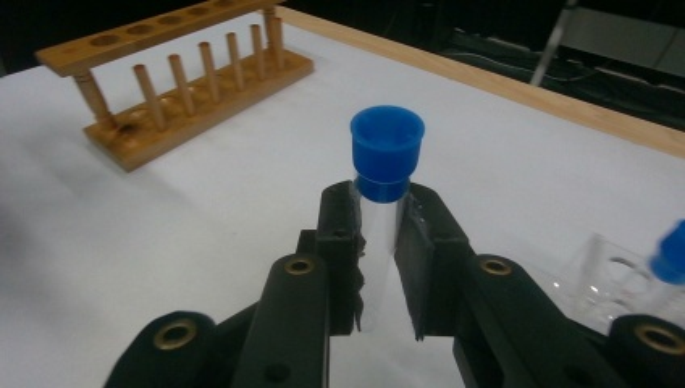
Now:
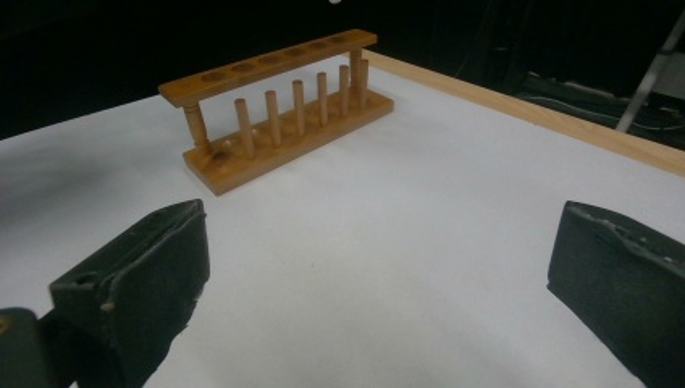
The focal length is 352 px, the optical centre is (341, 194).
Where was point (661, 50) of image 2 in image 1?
[566, 5]
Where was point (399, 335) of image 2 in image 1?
hidden
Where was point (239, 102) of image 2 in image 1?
[139, 69]
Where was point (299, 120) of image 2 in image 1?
[212, 86]
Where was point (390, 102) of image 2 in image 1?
[309, 62]
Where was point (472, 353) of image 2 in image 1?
[389, 297]
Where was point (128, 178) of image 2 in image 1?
[18, 161]
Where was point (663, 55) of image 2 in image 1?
[567, 10]
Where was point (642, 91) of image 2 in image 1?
[551, 44]
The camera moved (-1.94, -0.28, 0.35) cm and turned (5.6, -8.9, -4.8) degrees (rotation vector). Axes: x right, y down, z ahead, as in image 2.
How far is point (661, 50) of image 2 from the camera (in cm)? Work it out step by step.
Same point in image 1: (566, 5)
Lens distortion: small
With the camera's turn undone = (566, 5) rotated by (-5.6, 8.9, 4.8) degrees = (654, 50)
Parallax in x = 654 - 661 = -7 px, too small to triangulate
Estimated depth ≈ 123.1 cm
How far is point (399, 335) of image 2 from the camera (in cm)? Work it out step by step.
Same point in image 1: hidden, so can't triangulate
Estimated depth ≈ 21.4 cm
